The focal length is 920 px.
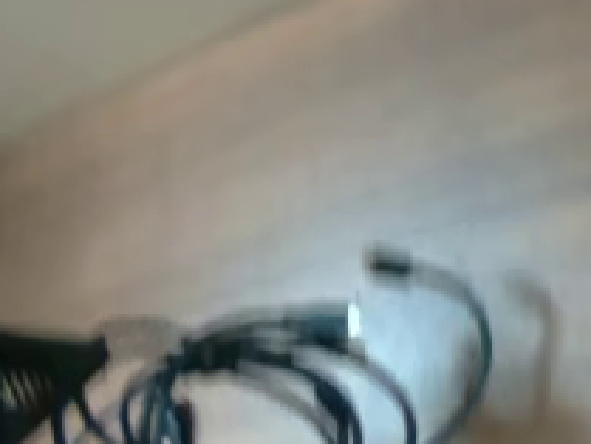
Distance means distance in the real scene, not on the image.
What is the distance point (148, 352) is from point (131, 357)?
2.0cm

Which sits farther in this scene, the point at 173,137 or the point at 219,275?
the point at 173,137

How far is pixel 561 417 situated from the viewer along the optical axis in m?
0.485

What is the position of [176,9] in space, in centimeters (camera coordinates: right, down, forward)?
(-9.5, -17.8, 78.8)

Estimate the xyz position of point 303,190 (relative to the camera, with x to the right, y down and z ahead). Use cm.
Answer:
(0.9, -2.3, 68.7)

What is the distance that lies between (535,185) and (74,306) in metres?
0.472

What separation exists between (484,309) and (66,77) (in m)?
0.526

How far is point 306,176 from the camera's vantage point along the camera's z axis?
69.0 cm

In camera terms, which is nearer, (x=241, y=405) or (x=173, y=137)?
(x=241, y=405)

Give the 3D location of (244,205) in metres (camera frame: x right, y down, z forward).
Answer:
(-0.036, -0.014, 0.731)

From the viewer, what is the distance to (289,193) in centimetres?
70.0

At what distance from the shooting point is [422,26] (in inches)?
25.59

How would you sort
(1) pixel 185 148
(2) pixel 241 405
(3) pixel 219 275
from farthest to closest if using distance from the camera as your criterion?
(1) pixel 185 148 → (3) pixel 219 275 → (2) pixel 241 405

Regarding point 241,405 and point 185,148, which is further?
point 185,148

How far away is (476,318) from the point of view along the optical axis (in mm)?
544

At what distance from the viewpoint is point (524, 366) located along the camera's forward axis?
0.510 metres

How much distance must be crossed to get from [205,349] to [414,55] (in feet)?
0.915

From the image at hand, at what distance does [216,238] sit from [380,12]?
0.219 metres

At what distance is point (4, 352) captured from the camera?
457 millimetres

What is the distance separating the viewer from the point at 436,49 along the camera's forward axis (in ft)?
2.079

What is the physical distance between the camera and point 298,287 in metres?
0.662

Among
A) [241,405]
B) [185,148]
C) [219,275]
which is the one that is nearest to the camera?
[241,405]

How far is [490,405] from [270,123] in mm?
317
